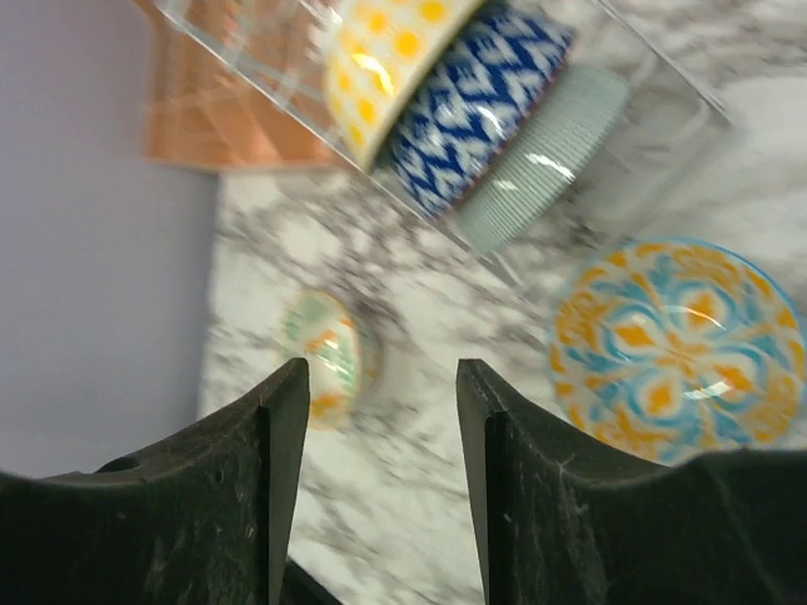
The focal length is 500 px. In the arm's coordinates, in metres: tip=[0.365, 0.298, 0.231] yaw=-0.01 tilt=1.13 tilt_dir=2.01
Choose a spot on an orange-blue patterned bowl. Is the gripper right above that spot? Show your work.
Orange-blue patterned bowl: pixel (675, 347)
Where the gripper would land: (615, 351)
Gap right in the picture ≈ 0.031 m
Gap up in the picture ≈ 0.002 m
Picture right, in the arm's axes = (cos(yaw), sin(yaw)) = (cos(-0.01), sin(-0.01)) = (1.000, -0.010)
Picture up, in the arm's axes = (-sin(yaw), cos(yaw)) = (0.010, 1.000)
Move = gap right * picture right + gap up * picture up = 0.031 * (1.000, -0.010) + 0.002 * (0.010, 1.000) = (0.031, 0.002) m
New position = tip + move = (0.365, 0.298) + (0.031, 0.002) = (0.396, 0.300) m
Distance to move = sqrt(0.031^2 + 0.002^2) = 0.031 m
Lined up (within 0.02 m)? 0.031 >= 0.02, so no
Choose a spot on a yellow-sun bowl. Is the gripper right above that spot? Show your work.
Yellow-sun bowl: pixel (385, 57)
Where the gripper would land: (615, 351)
Gap right in the picture ≈ -0.028 m
Gap up in the picture ≈ 0.122 m
Picture right, in the arm's axes = (cos(yaw), sin(yaw)) = (cos(-0.01), sin(-0.01)) = (1.000, -0.010)
Picture up, in the arm's axes = (-sin(yaw), cos(yaw)) = (0.010, 1.000)
Move = gap right * picture right + gap up * picture up = -0.028 * (1.000, -0.010) + 0.122 * (0.010, 1.000) = (-0.027, 0.122) m
New position = tip + move = (0.365, 0.298) + (-0.027, 0.122) = (0.338, 0.420) m
Distance to move = sqrt((-0.027)^2 + 0.122^2) = 0.125 m
Lined up (within 0.02 m)? 0.125 >= 0.02, so no
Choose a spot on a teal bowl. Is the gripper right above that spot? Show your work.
Teal bowl: pixel (542, 156)
Where the gripper would land: (615, 351)
Gap right in the picture ≈ 0.010 m, after correcting for the viewing angle (in raw pixels, the point is left of the landing spot)
Gap up in the picture ≈ 0.086 m
Picture right, in the arm's axes = (cos(yaw), sin(yaw)) = (cos(-0.01), sin(-0.01)) = (1.000, -0.010)
Picture up, in the arm's axes = (-sin(yaw), cos(yaw)) = (0.010, 1.000)
Move = gap right * picture right + gap up * picture up = 0.010 * (1.000, -0.010) + 0.086 * (0.010, 1.000) = (0.011, 0.086) m
New position = tip + move = (0.365, 0.298) + (0.011, 0.086) = (0.376, 0.384) m
Distance to move = sqrt(0.011^2 + 0.086^2) = 0.087 m
Lined up (within 0.02 m)? 0.087 >= 0.02, so no
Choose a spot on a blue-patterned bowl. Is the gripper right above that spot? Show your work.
Blue-patterned bowl: pixel (473, 106)
Where the gripper would land: (615, 351)
Gap right in the picture ≈ -0.005 m
Gap up in the picture ≈ 0.103 m
Picture right, in the arm's axes = (cos(yaw), sin(yaw)) = (cos(-0.01), sin(-0.01)) = (1.000, -0.010)
Picture up, in the arm's axes = (-sin(yaw), cos(yaw)) = (0.010, 1.000)
Move = gap right * picture right + gap up * picture up = -0.005 * (1.000, -0.010) + 0.103 * (0.010, 1.000) = (-0.004, 0.103) m
New position = tip + move = (0.365, 0.298) + (-0.004, 0.103) = (0.361, 0.401) m
Distance to move = sqrt((-0.004)^2 + 0.103^2) = 0.103 m
Lined up (within 0.02 m)? 0.103 >= 0.02, so no
